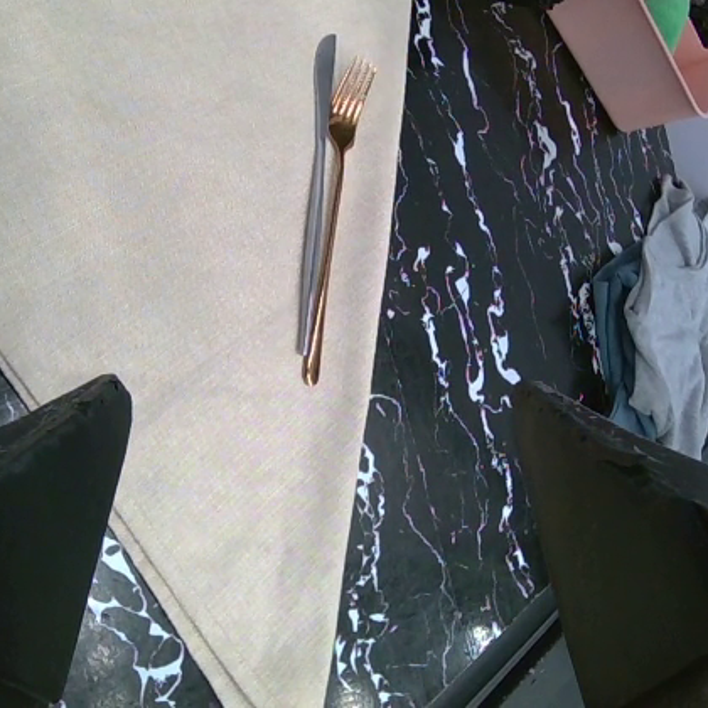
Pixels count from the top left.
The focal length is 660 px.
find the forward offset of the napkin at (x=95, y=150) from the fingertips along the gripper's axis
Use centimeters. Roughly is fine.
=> 19 cm
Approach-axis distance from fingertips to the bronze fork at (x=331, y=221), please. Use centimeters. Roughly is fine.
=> 23 cm
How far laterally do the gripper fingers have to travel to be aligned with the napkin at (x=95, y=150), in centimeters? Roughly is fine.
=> left by 12 cm
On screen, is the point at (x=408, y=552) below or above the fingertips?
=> below
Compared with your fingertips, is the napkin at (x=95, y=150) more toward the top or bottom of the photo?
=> top
